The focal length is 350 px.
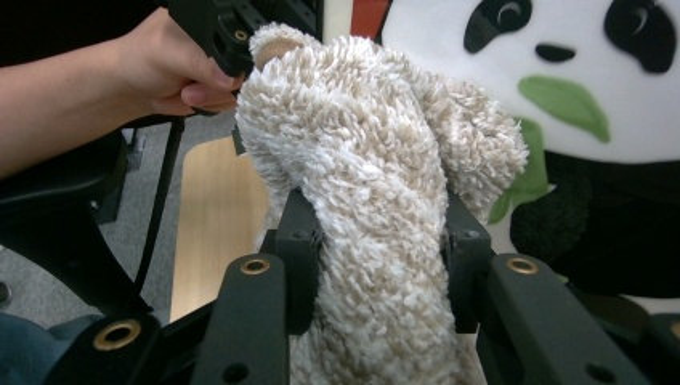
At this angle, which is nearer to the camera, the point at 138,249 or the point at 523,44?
the point at 523,44

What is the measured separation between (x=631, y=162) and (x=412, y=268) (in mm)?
62

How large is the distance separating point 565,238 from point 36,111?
1.081ft

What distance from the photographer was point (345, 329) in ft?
0.239

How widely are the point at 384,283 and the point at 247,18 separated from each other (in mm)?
145

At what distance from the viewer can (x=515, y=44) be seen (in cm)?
9.2

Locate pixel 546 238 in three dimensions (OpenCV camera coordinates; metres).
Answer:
(0.066, 0.015, 0.110)

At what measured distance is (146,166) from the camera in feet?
4.440

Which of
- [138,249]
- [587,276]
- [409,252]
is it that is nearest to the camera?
[409,252]

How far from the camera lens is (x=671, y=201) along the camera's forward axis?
0.084 metres

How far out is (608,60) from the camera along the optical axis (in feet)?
0.263

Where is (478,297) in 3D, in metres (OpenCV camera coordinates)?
(0.030, 0.023, 0.075)

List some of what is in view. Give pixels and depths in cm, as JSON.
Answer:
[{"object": "cloth", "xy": [377, 161], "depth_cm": 8.1}]

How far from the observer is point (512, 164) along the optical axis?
0.273ft

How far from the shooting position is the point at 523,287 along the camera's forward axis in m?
0.064

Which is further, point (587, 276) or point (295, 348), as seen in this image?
point (587, 276)

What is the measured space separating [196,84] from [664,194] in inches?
8.61

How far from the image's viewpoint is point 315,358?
7.6 centimetres
